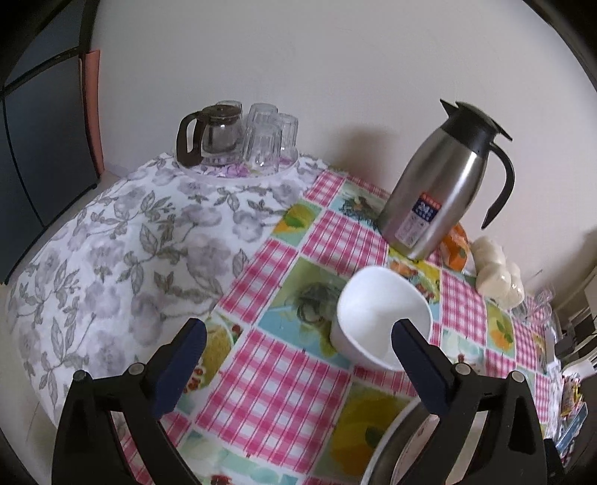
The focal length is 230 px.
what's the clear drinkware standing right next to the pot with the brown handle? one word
glasses

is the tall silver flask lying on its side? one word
no

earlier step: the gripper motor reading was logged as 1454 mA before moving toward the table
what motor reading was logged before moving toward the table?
the logged motor reading was 1454 mA.

distance camera the white cup-shaped bowl at (381, 317)
Round it.
approximately 28 cm

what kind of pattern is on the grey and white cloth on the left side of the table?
flowers and leaves

